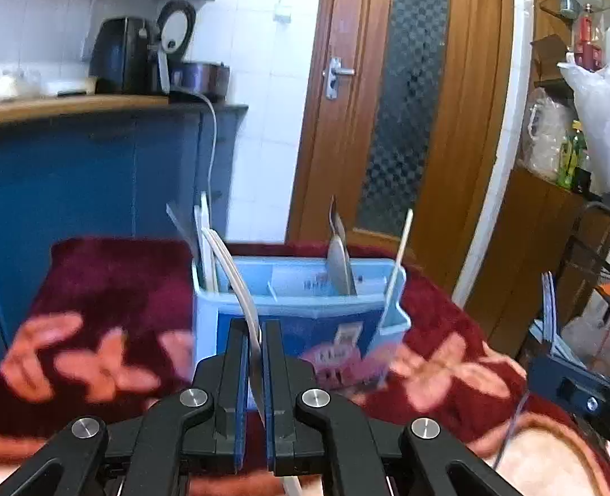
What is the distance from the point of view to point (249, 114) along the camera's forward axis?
1.462 metres

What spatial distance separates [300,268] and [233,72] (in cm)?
138.6

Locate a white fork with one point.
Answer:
[235, 287]

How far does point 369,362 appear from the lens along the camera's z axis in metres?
0.294

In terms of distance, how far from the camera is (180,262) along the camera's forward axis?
47.8cm

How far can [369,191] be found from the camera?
1503mm

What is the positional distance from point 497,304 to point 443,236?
440 millimetres

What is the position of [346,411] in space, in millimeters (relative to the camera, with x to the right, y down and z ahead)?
(11, 38, 75)

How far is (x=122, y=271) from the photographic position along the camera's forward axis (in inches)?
16.55

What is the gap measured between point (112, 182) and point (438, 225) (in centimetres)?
132.0

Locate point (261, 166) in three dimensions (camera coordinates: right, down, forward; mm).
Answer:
(-192, -368, 1545)

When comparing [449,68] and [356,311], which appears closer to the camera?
[356,311]

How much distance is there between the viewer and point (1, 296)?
0.443 meters

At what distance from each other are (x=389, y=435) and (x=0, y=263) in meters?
0.647

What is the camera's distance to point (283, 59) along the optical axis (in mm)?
1350

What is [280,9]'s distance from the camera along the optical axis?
1.260 metres

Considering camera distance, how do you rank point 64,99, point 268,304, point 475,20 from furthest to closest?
point 475,20
point 64,99
point 268,304

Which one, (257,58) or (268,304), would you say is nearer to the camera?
(268,304)
